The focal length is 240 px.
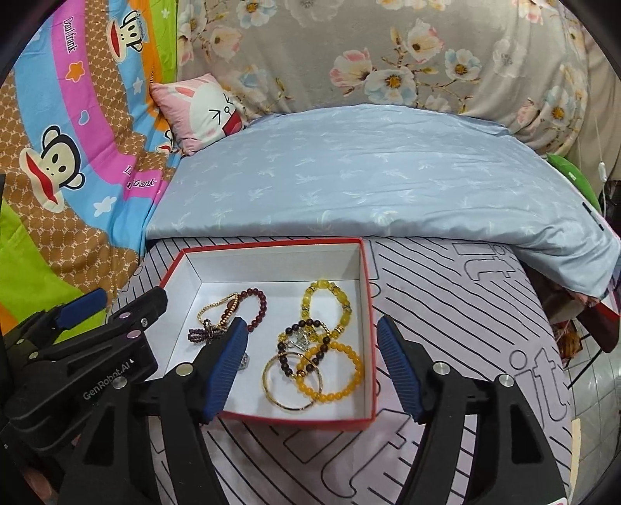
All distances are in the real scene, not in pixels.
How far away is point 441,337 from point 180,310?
1.008 feet

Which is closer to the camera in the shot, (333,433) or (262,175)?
(333,433)

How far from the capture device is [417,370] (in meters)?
0.075

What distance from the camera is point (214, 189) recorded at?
46.2cm

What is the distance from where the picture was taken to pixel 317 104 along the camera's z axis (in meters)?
0.887

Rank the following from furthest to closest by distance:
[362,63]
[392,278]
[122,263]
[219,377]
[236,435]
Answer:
[362,63] → [122,263] → [392,278] → [236,435] → [219,377]

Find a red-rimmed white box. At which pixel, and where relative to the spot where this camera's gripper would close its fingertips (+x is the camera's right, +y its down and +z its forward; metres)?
(272, 258), offset (-0.048, -0.039, 0.150)

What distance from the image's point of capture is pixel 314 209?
1.168 ft

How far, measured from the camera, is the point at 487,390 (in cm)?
6.2

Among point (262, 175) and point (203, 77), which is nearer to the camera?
point (262, 175)

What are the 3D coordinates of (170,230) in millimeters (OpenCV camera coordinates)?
(-263, -57, 391)

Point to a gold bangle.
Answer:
(291,383)

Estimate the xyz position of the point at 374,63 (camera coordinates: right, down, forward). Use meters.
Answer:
(0.246, -0.781, 0.690)

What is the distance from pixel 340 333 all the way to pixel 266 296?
103 millimetres

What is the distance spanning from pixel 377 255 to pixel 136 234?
0.453 m

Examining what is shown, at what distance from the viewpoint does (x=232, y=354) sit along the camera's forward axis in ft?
0.306

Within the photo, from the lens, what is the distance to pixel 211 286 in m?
0.314

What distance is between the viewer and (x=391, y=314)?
24.8cm

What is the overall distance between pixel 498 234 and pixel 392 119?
0.663 m
